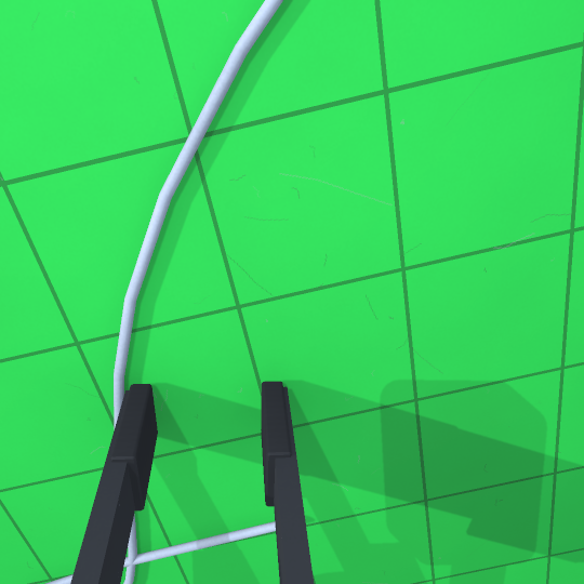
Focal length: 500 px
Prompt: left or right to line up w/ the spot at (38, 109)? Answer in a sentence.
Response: With the gripper as reference, the spot at (38, 109) sits to the left.

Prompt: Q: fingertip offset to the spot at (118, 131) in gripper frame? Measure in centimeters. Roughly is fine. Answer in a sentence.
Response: The end effector reaches the spot at (118, 131) with its fingertips after moving 2 cm to the left, 8 cm up and 1 cm forward.

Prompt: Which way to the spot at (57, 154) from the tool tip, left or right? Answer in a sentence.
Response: To reach the spot at (57, 154), the hand has to go left.

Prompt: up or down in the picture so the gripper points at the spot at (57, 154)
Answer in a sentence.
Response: In my own camera frame, to point at the spot at (57, 154) I have to go up.

